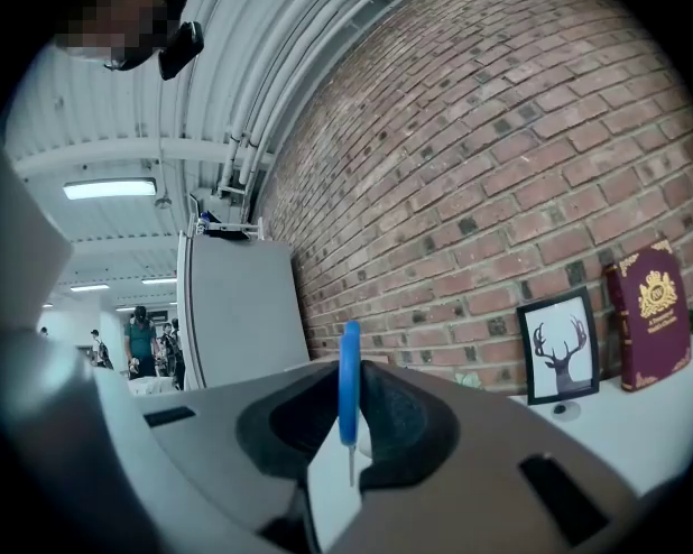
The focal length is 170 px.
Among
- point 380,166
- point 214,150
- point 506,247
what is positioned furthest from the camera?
point 214,150

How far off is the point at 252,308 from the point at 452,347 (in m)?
0.789

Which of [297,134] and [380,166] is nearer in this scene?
[380,166]

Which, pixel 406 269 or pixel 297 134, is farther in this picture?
pixel 297 134

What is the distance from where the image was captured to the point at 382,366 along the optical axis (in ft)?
0.317

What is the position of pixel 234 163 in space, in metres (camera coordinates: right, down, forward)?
(-1.188, -1.207, 1.418)

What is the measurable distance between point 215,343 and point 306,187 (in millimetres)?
918

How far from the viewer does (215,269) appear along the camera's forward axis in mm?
665

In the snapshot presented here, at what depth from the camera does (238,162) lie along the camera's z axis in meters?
1.413

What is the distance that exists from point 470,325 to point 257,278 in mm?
862

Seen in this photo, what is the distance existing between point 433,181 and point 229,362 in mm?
968

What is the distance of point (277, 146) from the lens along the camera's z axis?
4.682 ft

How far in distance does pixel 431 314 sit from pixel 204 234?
3.236ft

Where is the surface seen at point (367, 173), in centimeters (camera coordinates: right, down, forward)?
(7.4, -37.7, 55.7)

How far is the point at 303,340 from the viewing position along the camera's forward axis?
32.79 inches

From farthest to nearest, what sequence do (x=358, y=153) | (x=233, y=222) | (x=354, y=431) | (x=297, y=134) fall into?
(x=233, y=222) > (x=297, y=134) > (x=358, y=153) > (x=354, y=431)

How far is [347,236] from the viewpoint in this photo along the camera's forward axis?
65.8cm

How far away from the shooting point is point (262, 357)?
0.682 metres

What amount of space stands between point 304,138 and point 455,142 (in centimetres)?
104.2

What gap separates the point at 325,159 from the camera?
0.756 meters

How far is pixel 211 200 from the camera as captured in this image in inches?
66.39

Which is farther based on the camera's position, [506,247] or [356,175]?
[356,175]

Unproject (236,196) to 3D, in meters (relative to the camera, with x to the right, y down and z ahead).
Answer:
(-1.414, -1.025, 1.839)
